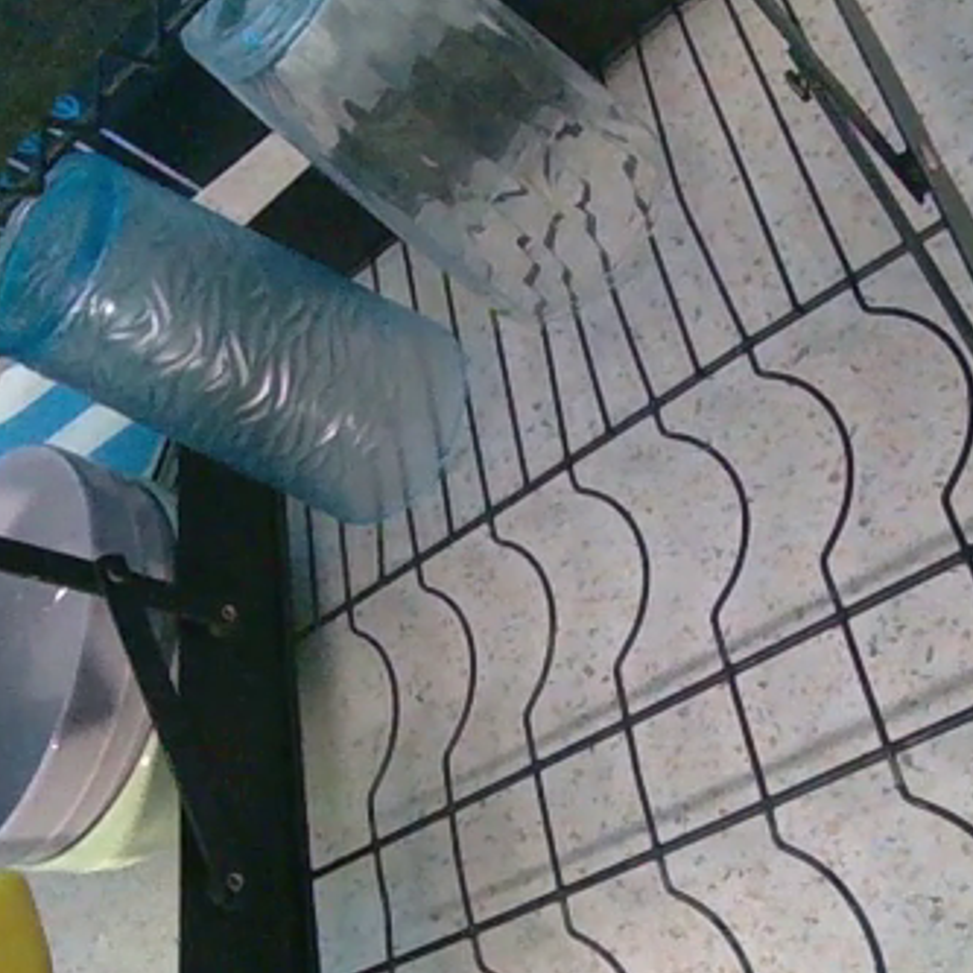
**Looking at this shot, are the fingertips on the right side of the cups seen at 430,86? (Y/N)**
Y

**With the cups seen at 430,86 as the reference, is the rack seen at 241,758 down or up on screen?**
down

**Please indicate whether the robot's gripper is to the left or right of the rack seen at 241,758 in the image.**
right

